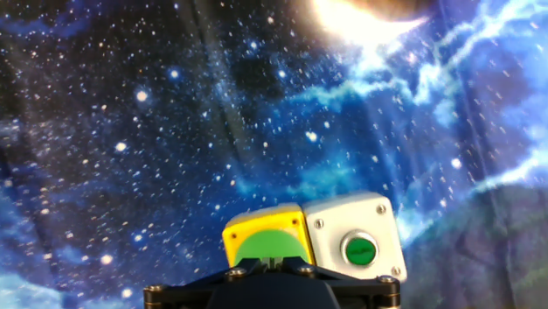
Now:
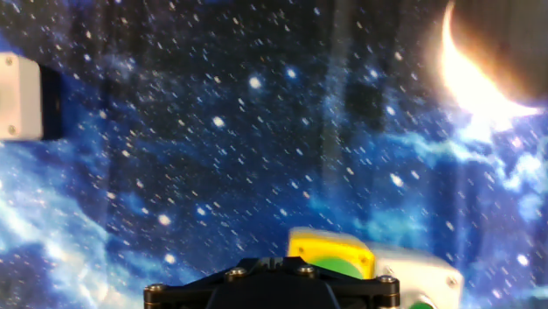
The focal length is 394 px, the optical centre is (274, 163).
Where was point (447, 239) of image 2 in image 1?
[377, 171]
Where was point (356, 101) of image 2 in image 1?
[245, 76]
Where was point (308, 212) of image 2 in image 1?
[241, 197]
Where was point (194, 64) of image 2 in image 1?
[76, 101]
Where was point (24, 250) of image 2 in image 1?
out of view
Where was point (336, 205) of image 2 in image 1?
[266, 181]
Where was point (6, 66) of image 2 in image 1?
out of view
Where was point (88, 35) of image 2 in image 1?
out of view
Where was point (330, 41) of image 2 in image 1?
[199, 29]
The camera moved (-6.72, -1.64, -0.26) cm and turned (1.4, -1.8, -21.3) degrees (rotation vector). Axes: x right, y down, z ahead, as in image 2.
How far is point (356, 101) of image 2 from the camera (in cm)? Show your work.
Match in image 1: (245, 76)
Lens distortion: small
Corrected for the turn = (245, 76) rotated by (-1.4, 1.8, 21.3) degrees = (289, 84)
Disparity in x = 289 - 356 = -67 px
Pixels from centre = 289 - 274 = 15 px
Depth = (focal length * move right - pixels from centre * move ahead) / disparity = (394 * (-6.72) - 15 * (-0.26)) / (-67) = (-2647.68 - (-3.9)) / (-67) = -2643.78 / (-67) = 39.5 cm
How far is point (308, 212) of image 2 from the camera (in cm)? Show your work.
Match in image 1: (241, 197)
Lens distortion: small
Corrected for the turn = (241, 197) rotated by (-1.4, 1.8, 21.3) degrees = (241, 194)
Disparity in x = 241 - 308 = -67 px
Pixels from centre = 241 - 274 = -33 px
Depth = (focal length * move right - pixels from centre * move ahead) / disparity = (394 * (-6.72) - (-33) * (-0.26)) / (-67) = (-2647.68 - 8.58) / (-67) = -2656.26 / (-67) = 39.6 cm
